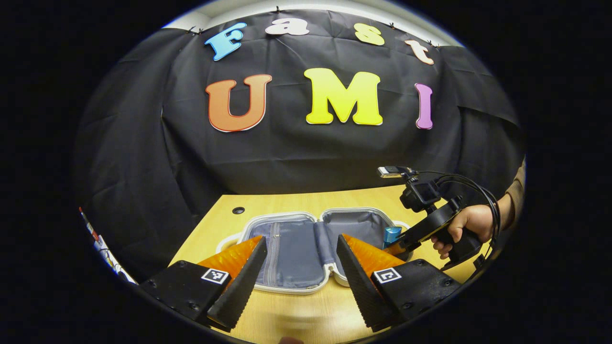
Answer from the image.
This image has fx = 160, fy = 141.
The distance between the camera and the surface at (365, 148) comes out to 24.0 inches.
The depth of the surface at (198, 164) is 22.4 inches.
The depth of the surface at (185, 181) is 22.4 inches.
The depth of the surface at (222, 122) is 20.7 inches.
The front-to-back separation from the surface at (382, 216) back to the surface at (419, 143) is 9.4 inches.
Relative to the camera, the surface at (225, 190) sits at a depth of 24.8 inches.
